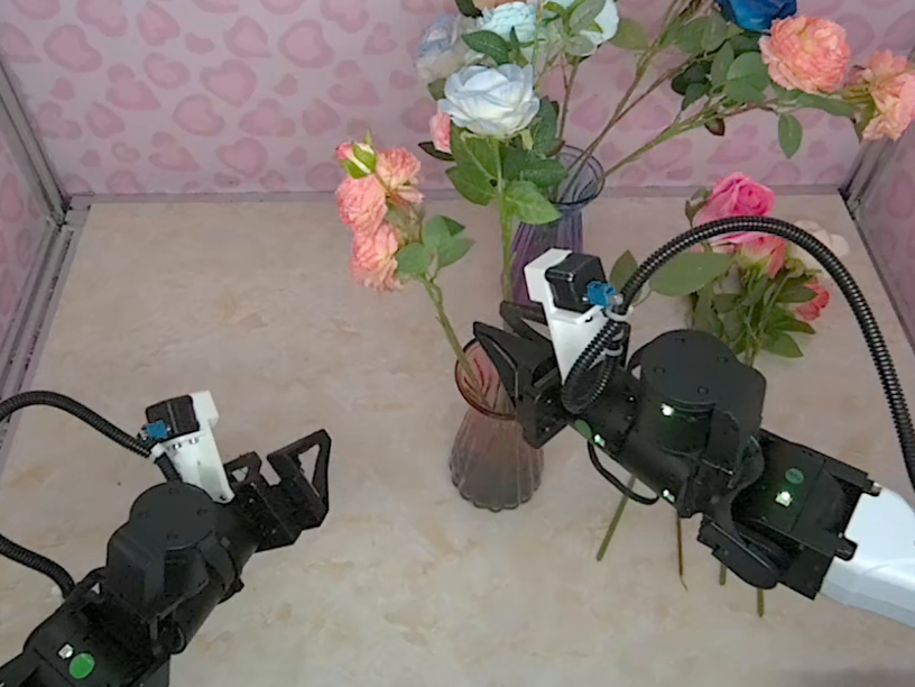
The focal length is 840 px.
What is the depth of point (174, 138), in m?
1.191
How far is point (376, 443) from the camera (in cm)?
98.1
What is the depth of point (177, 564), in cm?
54.8
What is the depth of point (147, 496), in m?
0.572
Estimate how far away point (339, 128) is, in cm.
117.3
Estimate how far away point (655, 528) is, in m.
0.912
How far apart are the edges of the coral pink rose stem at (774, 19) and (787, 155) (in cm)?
12.2
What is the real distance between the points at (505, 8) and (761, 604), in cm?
64.7
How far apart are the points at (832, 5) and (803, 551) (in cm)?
78.7
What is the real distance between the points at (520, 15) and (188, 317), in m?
0.609
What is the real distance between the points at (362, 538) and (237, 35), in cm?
63.2
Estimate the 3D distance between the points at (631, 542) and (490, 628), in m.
0.180
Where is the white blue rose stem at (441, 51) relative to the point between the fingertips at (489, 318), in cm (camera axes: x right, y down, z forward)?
-3.4, -25.4, 14.7
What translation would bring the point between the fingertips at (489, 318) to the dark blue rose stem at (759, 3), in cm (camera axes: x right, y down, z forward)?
24.7, -27.6, 7.0
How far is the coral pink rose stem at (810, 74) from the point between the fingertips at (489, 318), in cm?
33.3
